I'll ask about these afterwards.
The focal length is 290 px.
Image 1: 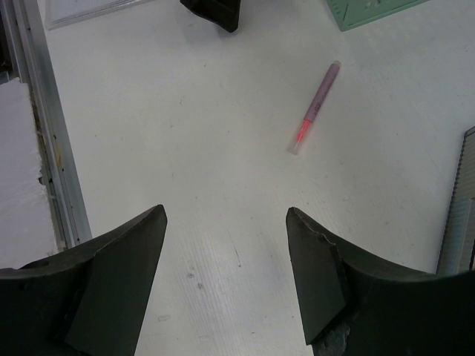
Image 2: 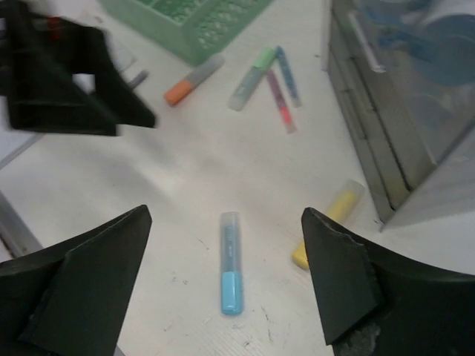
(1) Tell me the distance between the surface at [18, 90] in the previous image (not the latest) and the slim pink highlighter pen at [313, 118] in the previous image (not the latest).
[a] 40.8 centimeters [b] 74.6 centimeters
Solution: [a]
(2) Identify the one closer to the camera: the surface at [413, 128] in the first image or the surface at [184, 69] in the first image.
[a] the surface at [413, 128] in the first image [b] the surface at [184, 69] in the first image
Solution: [a]
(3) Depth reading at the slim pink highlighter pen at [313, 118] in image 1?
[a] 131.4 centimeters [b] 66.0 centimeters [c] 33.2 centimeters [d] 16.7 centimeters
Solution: [c]
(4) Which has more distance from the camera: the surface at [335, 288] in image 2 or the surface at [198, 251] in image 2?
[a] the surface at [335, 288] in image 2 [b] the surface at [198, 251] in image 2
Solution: [b]
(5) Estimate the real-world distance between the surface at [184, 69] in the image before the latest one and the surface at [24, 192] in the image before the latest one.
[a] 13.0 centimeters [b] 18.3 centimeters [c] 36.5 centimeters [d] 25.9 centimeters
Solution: [d]
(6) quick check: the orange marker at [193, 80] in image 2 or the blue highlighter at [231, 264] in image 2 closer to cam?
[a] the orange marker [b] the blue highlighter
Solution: [b]
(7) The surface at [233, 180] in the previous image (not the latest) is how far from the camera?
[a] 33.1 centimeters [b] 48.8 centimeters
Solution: [a]
